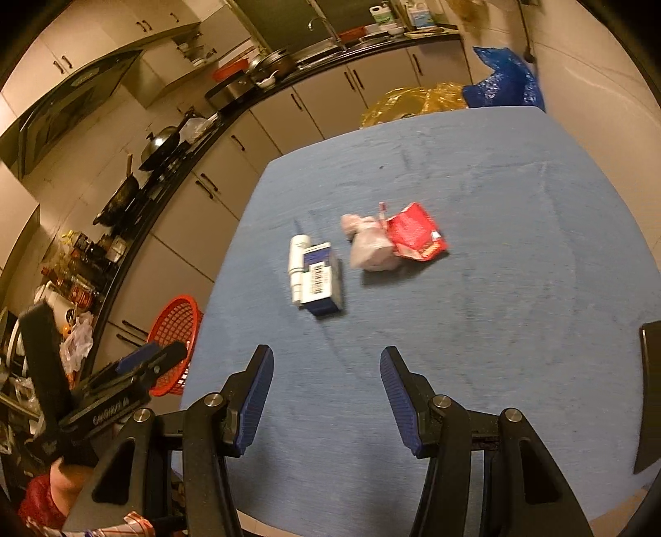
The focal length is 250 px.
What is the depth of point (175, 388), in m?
0.35
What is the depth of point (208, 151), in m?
1.10
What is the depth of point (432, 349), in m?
0.22
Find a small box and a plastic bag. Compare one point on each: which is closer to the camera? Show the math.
Small box: at (322, 291), depth: about 26.9 cm
Plastic bag: at (407, 101), depth: about 78.1 cm
Comparison: 26.9 < 78.1
Answer: small box
